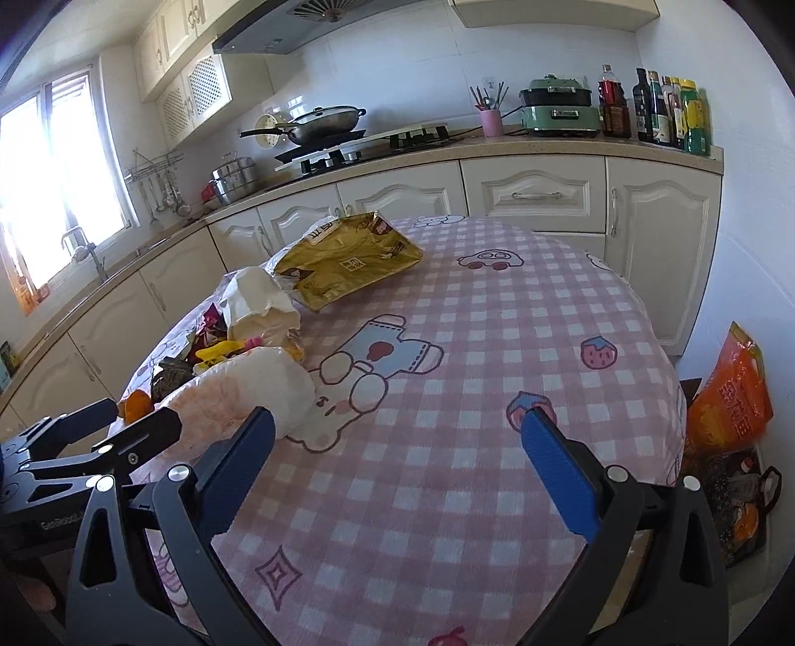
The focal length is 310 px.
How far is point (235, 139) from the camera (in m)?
1.536
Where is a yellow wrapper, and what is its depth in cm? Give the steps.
Pixel: (346, 254)
Endpoints: (280, 284), (395, 229)
Span in pixels = √((395 − 280)² + (284 − 229)²) = 127 px
Physical span ≈ 13.0 cm
Depth = focal length × physical span ÷ span in pixels = 310 × 13.0 ÷ 127 = 31.7 cm
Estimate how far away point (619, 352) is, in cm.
16.7
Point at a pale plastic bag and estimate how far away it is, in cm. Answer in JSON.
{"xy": [216, 402], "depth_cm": 16.8}
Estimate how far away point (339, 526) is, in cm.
12.4
